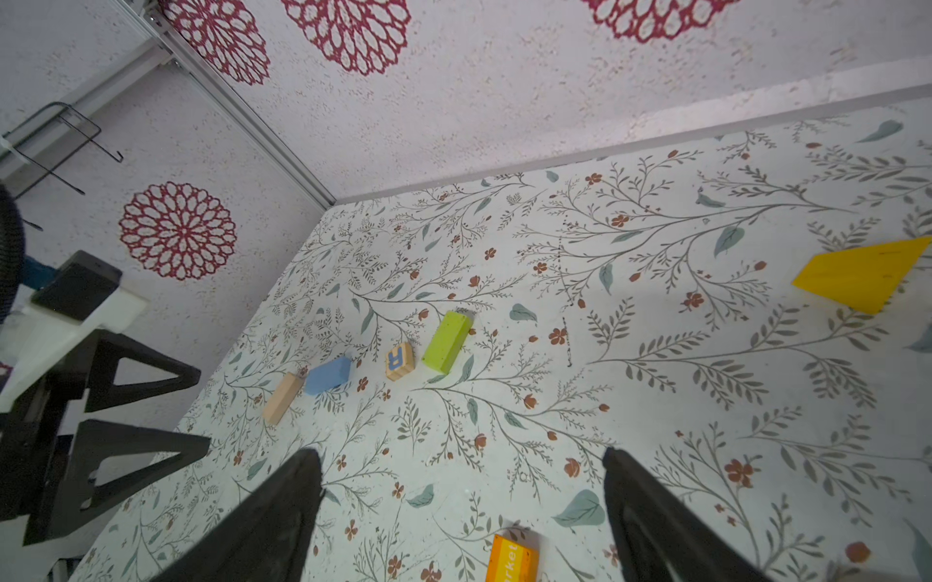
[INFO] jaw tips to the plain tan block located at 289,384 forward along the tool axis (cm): 27.4
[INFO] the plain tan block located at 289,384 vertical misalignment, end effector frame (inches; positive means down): 8.8
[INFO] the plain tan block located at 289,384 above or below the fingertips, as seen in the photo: above
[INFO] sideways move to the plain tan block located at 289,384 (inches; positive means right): -9.1
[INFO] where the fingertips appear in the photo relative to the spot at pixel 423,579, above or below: above
